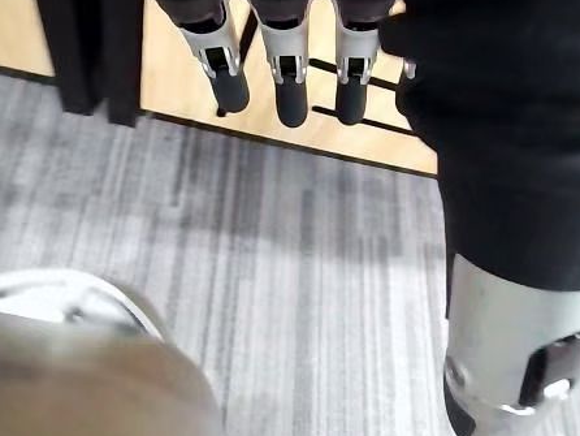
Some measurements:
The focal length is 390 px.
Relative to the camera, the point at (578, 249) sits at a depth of six centimetres.
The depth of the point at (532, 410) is eight centimetres.
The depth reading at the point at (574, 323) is seven centimetres.
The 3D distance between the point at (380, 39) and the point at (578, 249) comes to five centimetres.
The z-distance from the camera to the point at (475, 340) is eight centimetres.
